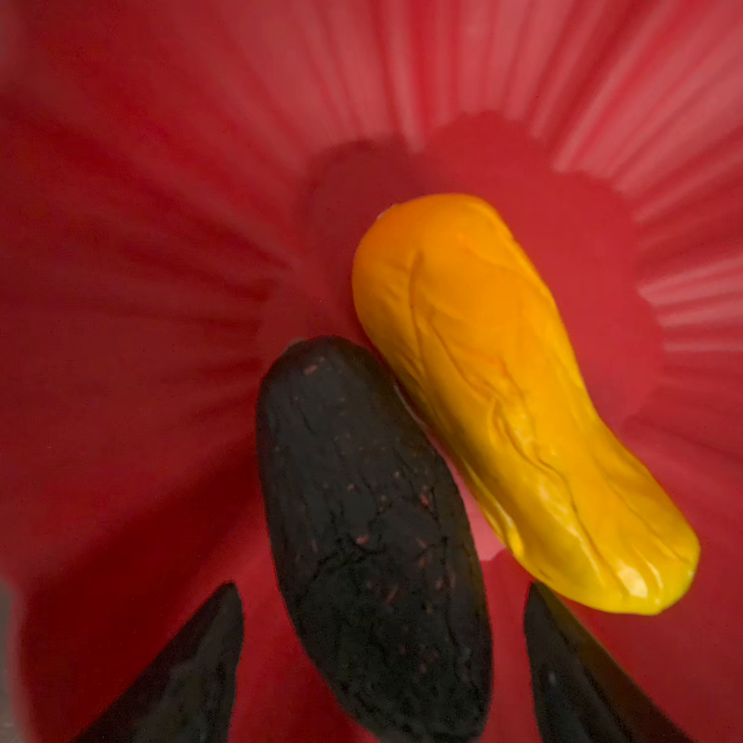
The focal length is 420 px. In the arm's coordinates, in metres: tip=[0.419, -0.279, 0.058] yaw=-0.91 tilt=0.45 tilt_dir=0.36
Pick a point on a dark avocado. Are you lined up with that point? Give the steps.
Dark avocado: pixel (370, 527)
Spot straight below the gripper: (379, 611)
Offset right in the image ≈ -0.003 m
Offset up in the image ≈ 0.022 m
Image right, in the arm's axes = (cos(yaw), sin(yaw)) = (cos(-0.91), sin(-0.91)) = (0.614, -0.790)
Image up, in the arm's axes = (-sin(yaw), cos(yaw)) = (0.790, 0.614)
Move = offset right · image right + offset up · image up = -0.003 · (0.614, -0.790) + 0.022 · (0.790, 0.614) = (0.016, 0.016) m
New position = tip + move = (0.419, -0.279) + (0.016, 0.016) = (0.435, -0.263) m
Length of the move = √(0.016² + 0.016²) = 0.023 m
Lined up (within 0.02 m)? 0.023 ≥ 0.02, so no
